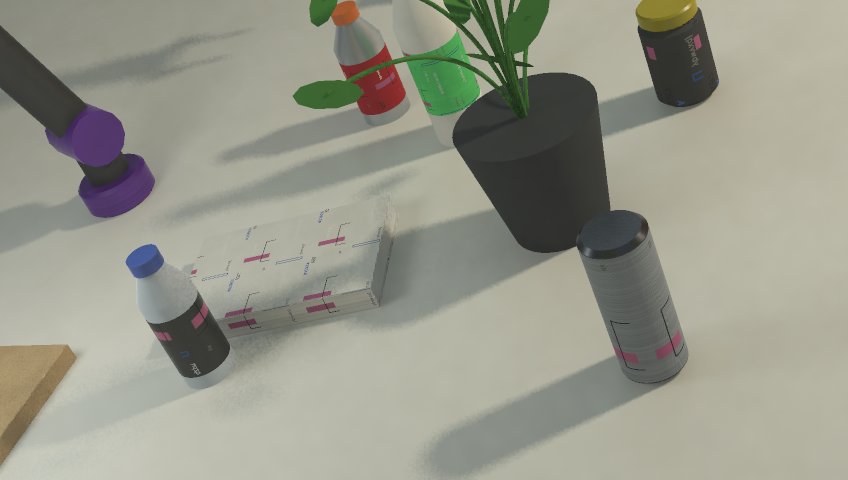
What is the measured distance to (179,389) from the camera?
3.877 feet

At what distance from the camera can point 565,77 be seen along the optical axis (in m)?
1.140

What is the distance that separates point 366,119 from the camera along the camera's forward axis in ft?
4.731

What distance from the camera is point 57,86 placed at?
4.622 ft

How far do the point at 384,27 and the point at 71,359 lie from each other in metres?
0.604

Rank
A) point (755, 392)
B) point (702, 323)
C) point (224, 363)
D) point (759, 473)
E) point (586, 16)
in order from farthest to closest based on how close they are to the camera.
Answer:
point (586, 16)
point (224, 363)
point (702, 323)
point (755, 392)
point (759, 473)

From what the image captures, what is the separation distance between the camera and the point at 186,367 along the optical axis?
115.5 cm

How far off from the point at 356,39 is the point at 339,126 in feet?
0.411

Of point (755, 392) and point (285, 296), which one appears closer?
point (755, 392)

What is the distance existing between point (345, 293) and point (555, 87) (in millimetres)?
263

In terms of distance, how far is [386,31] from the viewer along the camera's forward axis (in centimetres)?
161.8

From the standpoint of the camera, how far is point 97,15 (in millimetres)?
2028

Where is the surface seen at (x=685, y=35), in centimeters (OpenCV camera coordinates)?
(24.4, -19.1, 120.2)

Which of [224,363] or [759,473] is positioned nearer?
[759,473]

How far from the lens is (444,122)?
1.327 metres

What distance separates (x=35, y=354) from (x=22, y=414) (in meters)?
0.081

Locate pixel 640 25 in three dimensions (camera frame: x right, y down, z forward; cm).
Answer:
(20.5, -20.3, 121.8)

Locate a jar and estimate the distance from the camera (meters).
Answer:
(677, 51), 1.210 meters
